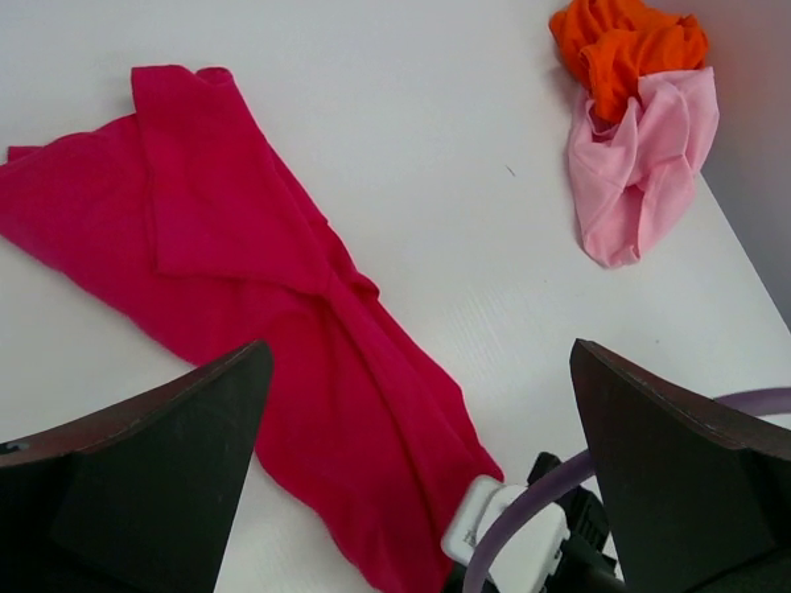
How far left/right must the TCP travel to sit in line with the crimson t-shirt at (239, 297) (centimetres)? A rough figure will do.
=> From here, 13cm to the left.
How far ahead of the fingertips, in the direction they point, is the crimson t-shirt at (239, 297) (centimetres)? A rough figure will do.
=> Roughly 14cm.
